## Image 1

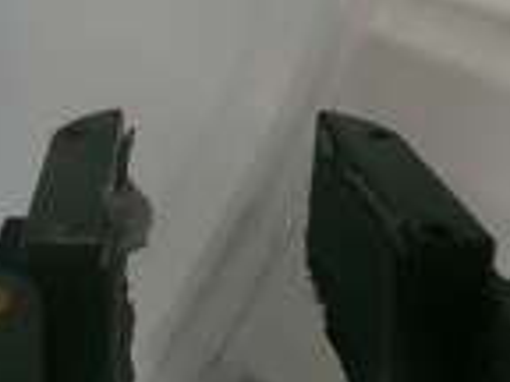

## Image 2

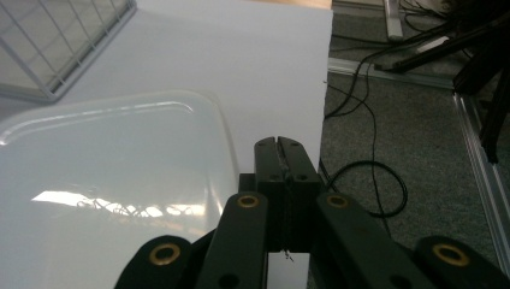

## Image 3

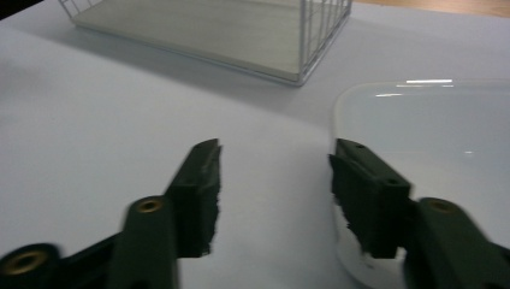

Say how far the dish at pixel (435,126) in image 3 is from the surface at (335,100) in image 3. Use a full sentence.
The direct distance between the dish at pixel (435,126) in image 3 and the surface at (335,100) in image 3 works out to 3.3 inches.
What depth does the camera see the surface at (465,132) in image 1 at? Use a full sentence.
Relative to the camera, the surface at (465,132) in image 1 sits at a depth of 8.1 inches.
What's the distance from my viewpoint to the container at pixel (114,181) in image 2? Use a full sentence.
From the lens, the container at pixel (114,181) in image 2 is about 7.5 inches away.
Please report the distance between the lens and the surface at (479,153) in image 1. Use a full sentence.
The distance from the camera to the surface at (479,153) in image 1 is 7.9 inches.
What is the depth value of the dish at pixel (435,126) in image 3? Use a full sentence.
In camera coordinates, the dish at pixel (435,126) in image 3 has a depth of 8.3 inches.
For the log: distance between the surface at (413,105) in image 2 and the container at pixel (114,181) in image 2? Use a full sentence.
The Euclidean distance from the surface at (413,105) in image 2 to the container at pixel (114,181) in image 2 measures 43.6 inches.
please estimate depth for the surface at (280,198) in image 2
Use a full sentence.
The camera is separated from the surface at (280,198) in image 2 by 3.2 inches.
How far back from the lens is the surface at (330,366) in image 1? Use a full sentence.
Along the camera's viewing axis, the surface at (330,366) in image 1 is 6.7 inches out.
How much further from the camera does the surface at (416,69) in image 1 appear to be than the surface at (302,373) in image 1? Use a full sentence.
The difference in camera distance, the surface at (416,69) in image 1 minus the surface at (302,373) in image 1, is 1.9 inches.
